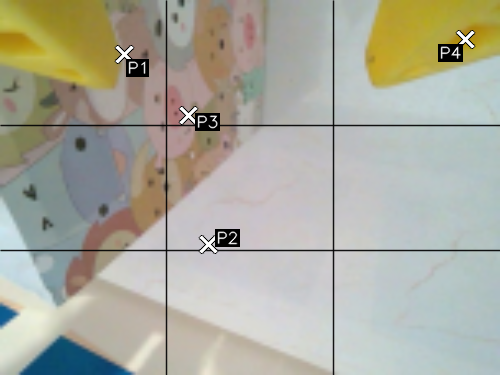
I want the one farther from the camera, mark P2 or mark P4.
mark P2
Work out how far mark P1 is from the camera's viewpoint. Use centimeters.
14.9 cm
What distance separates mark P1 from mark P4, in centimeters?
14.0 cm
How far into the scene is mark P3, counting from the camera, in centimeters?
21.2 cm
